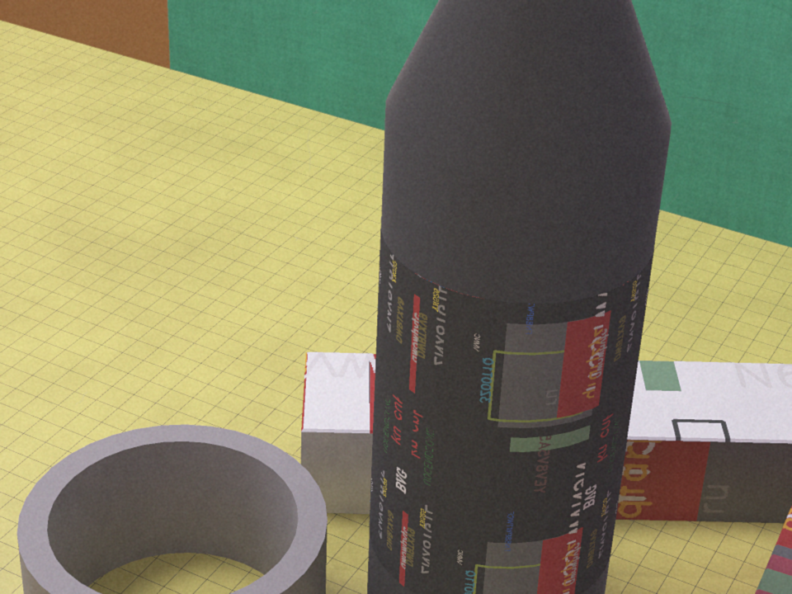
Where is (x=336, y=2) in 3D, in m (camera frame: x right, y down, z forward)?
(-0.039, -0.192, 1.098)

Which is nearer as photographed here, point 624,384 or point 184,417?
point 624,384

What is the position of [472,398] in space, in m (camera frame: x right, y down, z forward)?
(0.021, 0.027, 0.454)

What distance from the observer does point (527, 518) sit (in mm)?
475

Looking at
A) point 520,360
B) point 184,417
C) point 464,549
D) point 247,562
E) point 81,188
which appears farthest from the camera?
point 81,188

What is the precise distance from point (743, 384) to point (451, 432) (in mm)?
178

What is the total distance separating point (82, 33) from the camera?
3.118m

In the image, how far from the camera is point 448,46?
0.420 metres

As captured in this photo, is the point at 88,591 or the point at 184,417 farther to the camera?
the point at 184,417

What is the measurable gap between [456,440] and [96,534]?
0.487 feet

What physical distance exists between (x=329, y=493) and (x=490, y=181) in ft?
0.656

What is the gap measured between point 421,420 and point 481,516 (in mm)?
34

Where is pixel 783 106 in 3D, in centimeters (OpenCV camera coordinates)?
(22.6, -11.1, 97.9)

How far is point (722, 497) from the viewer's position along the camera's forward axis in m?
0.588

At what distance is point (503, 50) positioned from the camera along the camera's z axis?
1.349 feet

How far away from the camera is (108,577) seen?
1.838 feet

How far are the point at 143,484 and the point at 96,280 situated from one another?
0.179 m

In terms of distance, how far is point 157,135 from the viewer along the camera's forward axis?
0.822m

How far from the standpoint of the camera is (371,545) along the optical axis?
520mm

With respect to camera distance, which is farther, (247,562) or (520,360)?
(247,562)

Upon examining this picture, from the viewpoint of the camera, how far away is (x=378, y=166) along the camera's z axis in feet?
2.641

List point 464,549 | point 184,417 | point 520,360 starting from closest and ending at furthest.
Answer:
point 520,360 → point 464,549 → point 184,417

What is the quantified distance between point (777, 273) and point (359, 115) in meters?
0.453
